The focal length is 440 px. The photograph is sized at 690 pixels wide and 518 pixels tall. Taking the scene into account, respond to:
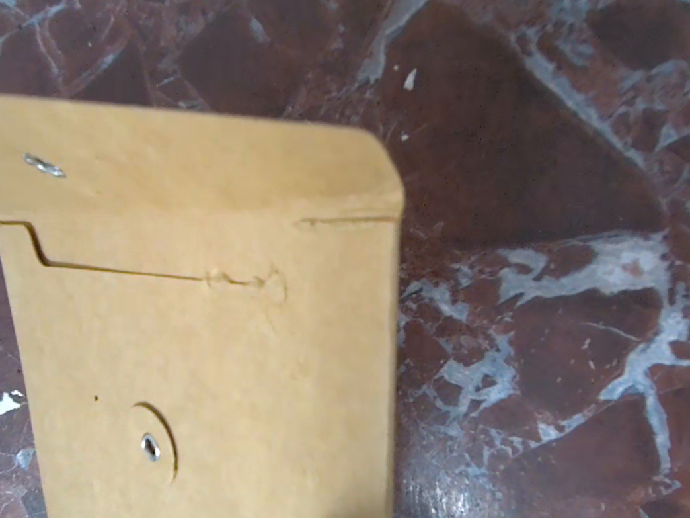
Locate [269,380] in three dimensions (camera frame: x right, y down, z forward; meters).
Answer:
(-0.018, 0.028, 0.108)

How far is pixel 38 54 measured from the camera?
0.17m

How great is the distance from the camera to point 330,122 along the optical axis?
151 millimetres

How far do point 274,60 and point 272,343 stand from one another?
0.296 ft

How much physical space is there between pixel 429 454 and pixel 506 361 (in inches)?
1.67

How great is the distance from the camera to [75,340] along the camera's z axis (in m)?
0.16

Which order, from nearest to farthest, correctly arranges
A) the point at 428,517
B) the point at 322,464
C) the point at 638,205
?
the point at 322,464
the point at 638,205
the point at 428,517

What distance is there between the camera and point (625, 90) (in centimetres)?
13.6

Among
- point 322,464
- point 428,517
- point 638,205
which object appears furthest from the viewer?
point 428,517

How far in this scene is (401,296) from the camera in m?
0.15

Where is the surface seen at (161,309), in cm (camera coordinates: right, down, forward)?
(-5.2, 1.4, 12.8)

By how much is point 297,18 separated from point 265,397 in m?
0.11

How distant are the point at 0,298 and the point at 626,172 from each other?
0.23 m

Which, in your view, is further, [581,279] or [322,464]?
[581,279]

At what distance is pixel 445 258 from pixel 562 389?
58 mm

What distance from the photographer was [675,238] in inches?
5.41

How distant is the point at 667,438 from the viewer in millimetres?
143

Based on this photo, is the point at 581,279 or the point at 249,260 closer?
the point at 249,260

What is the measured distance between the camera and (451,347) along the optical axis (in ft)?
0.50

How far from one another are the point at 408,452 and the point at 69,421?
12.8 centimetres

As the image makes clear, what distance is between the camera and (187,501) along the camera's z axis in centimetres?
13.1

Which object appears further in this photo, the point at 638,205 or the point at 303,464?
the point at 638,205

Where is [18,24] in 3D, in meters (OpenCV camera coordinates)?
(-0.112, -0.074, 0.165)
